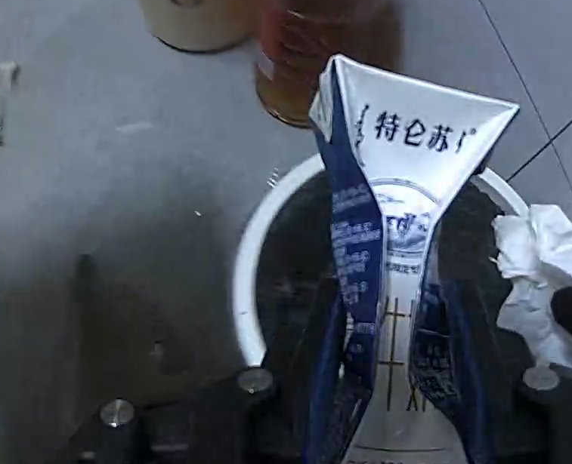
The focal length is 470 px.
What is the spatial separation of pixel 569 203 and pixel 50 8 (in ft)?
2.822

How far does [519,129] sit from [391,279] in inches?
12.12

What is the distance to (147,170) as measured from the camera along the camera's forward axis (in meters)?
0.624

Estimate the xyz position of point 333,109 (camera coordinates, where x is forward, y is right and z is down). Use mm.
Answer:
(135, 14, -37)

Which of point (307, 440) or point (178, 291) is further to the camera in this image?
point (178, 291)

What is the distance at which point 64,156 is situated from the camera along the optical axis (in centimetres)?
62.3

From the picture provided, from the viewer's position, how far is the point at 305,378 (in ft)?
0.280

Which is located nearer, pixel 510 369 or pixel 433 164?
pixel 510 369

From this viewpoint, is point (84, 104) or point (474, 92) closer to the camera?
point (474, 92)

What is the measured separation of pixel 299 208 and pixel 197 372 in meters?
0.289

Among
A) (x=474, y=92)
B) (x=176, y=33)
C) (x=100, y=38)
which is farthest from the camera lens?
(x=100, y=38)

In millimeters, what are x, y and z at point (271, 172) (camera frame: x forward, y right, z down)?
(630, -20, -80)

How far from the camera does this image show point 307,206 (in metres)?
0.369

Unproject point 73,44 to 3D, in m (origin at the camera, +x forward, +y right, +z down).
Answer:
(0.681, -0.376, -0.293)

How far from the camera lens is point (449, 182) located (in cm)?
12.7

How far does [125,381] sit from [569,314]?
511 mm

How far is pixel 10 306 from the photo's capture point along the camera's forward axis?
1.823ft

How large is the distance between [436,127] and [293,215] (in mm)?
239

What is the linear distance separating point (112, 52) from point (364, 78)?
0.674 m

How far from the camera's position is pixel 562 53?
0.276 meters

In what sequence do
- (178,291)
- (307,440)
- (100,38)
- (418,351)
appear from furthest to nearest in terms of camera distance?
1. (100,38)
2. (178,291)
3. (418,351)
4. (307,440)

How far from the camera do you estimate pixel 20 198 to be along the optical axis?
601 millimetres

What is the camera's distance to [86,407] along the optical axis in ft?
1.700
